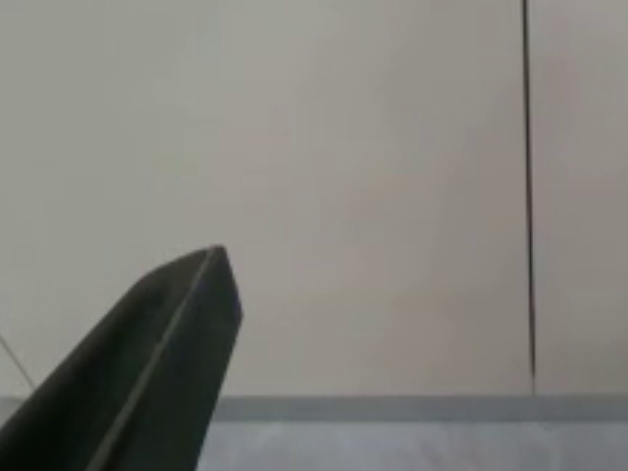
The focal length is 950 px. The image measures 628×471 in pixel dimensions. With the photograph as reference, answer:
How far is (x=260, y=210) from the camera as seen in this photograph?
61.3 centimetres

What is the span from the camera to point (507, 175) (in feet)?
1.859

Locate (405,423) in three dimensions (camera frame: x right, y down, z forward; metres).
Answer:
(0.082, 0.166, 0.833)

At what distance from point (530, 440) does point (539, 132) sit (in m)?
0.355

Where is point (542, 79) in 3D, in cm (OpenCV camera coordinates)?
(12.6, -8.6, 51.5)

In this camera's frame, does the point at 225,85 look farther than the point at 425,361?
No

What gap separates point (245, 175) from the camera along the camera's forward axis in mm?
596

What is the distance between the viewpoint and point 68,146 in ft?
1.961

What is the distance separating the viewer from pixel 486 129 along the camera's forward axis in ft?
1.786

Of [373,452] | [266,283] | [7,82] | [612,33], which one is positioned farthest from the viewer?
[373,452]

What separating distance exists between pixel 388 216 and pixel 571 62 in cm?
15.8

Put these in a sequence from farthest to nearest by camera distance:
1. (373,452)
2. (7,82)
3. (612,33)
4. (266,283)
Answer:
(373,452) → (266,283) → (7,82) → (612,33)

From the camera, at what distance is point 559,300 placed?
0.638m

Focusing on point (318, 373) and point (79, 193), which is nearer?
point (79, 193)

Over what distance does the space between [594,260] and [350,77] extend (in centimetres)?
20.6

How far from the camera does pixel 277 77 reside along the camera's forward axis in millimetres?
541

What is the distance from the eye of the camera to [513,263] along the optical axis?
61.8cm

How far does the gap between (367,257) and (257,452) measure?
0.926 feet

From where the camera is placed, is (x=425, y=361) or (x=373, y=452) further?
(x=373, y=452)

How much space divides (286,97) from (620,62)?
7.33 inches

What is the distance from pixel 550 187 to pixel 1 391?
18.09 inches

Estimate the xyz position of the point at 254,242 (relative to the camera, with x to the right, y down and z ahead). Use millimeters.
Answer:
(-35, 5, 635)

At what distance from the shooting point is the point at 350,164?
577mm
